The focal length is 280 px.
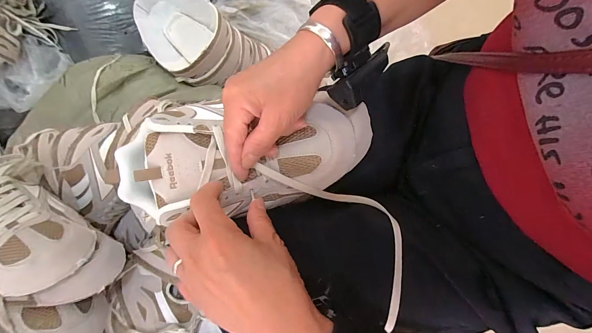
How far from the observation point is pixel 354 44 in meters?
0.246

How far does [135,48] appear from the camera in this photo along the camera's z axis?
72.0 centimetres

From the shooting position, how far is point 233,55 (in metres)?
0.573

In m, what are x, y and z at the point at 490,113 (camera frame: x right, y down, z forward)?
(0.158, -0.043, 0.227)

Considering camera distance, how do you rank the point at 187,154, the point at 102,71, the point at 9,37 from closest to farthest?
the point at 187,154
the point at 102,71
the point at 9,37

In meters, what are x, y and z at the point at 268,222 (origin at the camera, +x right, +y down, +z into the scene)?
(-0.024, 0.049, 0.247)

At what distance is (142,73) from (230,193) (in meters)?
0.444

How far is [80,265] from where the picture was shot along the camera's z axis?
0.317 m

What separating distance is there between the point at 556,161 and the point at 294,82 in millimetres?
174

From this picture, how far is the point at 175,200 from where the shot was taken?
26.9 centimetres

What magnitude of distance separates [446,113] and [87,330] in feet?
1.593

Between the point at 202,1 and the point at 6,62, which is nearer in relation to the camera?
the point at 202,1

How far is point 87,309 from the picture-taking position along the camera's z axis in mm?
340

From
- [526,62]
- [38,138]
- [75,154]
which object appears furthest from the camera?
[38,138]

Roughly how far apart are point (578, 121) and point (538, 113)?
25 millimetres

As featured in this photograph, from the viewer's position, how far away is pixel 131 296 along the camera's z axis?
1.294ft

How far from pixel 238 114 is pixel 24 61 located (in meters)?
0.799

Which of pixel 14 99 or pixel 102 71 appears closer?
pixel 102 71

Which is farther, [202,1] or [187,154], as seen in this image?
[202,1]

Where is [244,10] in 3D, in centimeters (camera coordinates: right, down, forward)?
(-14.0, -42.6, 76.6)

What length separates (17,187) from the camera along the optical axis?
0.357 metres

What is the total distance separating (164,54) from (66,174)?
31.4cm

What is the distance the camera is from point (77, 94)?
0.573m
